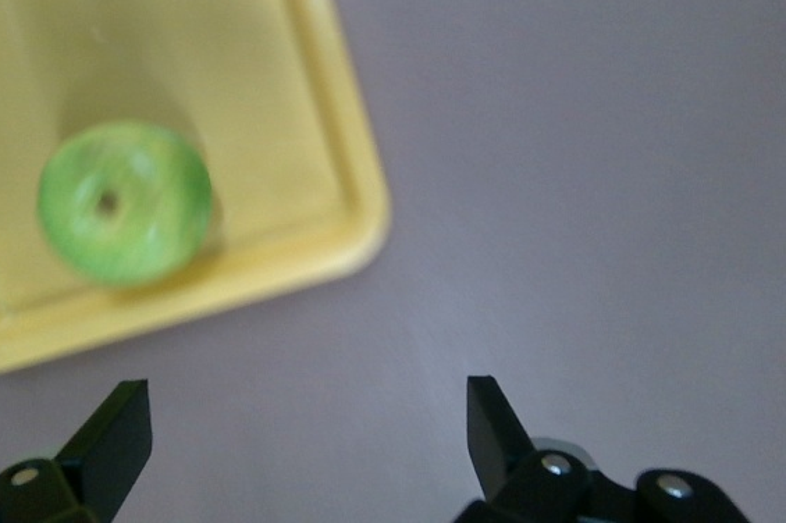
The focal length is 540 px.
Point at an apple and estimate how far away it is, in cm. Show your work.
Location: (123, 188)
Edge pixels: (38, 203), (210, 203)
Size in pixels = 210 - 38 = 172 px
Real size ≈ 7.6 cm
Distance = focal length * real size / size in pixels = 540 * 7.6 / 172 = 23.9 cm
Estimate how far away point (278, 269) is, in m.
0.290
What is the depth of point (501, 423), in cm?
12.1
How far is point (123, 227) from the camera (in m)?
0.241
